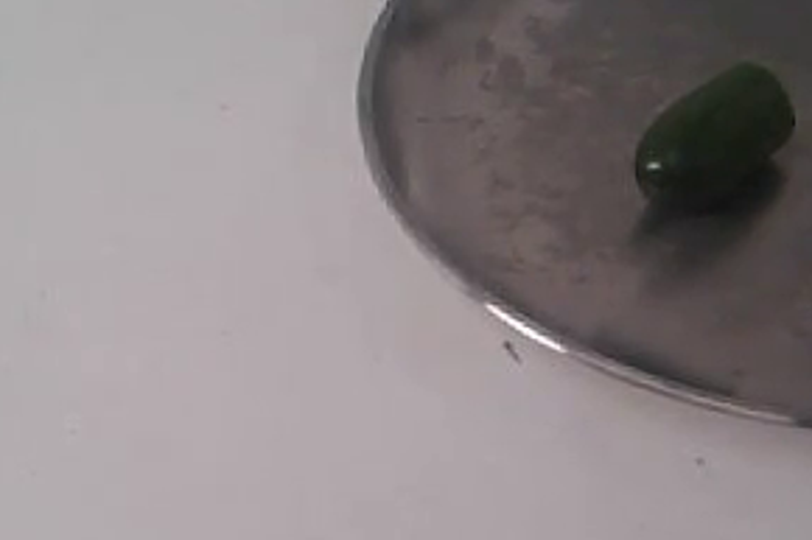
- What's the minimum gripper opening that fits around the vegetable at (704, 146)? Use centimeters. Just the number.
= 2.4
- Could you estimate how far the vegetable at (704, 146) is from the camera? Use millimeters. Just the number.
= 319
